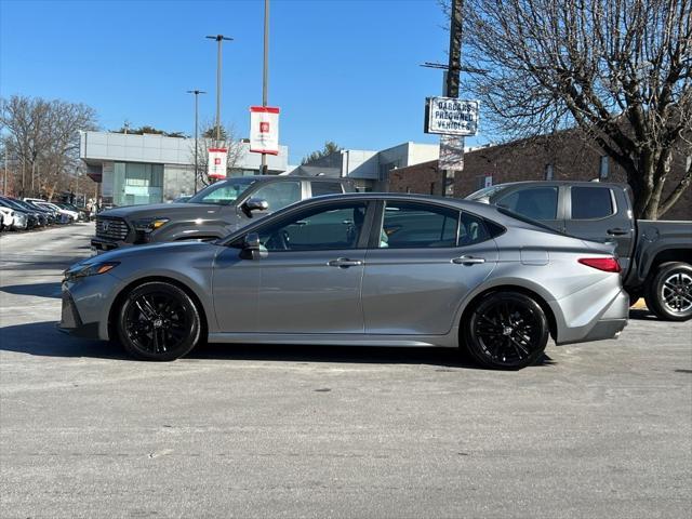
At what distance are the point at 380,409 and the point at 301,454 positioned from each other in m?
1.03

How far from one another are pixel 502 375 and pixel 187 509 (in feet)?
11.4

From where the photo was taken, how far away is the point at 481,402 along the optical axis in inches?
206

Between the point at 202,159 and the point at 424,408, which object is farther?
the point at 202,159

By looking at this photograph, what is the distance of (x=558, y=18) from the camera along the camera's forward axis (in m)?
12.1

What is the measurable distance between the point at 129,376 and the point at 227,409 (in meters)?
1.27

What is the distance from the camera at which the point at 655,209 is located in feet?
43.9

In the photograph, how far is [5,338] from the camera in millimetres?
7160

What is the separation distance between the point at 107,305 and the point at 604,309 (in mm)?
4614

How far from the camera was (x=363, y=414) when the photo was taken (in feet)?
16.0

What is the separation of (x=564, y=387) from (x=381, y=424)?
1984 mm

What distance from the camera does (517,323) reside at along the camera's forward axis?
6027 mm

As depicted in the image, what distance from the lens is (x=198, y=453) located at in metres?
4.12

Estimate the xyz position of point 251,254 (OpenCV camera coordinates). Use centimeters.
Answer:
(-86, -4, 600)

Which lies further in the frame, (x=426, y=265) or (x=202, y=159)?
(x=202, y=159)

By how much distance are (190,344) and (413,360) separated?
217cm

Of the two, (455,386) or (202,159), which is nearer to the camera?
(455,386)

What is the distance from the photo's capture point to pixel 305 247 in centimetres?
612

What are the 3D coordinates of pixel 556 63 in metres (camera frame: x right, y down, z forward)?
(3.93, -3.67, 12.27)

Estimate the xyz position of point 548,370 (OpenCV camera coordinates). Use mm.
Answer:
(1961, 1072, 6352)

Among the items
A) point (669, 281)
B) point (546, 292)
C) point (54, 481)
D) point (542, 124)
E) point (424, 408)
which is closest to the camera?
point (54, 481)

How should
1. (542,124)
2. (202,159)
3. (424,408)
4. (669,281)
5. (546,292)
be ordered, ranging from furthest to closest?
1. (202,159)
2. (542,124)
3. (669,281)
4. (546,292)
5. (424,408)

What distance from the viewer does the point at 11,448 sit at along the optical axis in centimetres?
413
